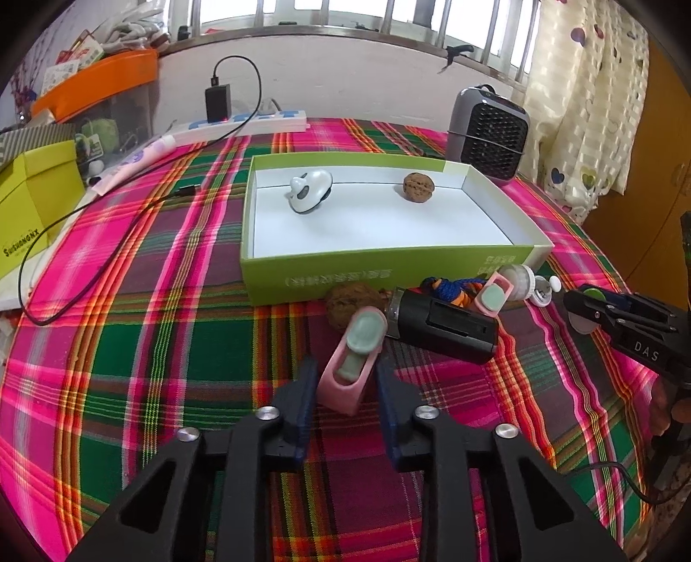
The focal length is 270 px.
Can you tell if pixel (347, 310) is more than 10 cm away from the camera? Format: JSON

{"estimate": true}

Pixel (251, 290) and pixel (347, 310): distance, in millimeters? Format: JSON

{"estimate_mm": 51}

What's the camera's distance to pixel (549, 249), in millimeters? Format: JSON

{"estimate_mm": 176}

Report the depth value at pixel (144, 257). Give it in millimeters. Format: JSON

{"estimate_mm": 164}

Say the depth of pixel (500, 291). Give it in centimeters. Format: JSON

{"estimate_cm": 15}

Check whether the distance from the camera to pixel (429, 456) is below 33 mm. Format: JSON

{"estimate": false}

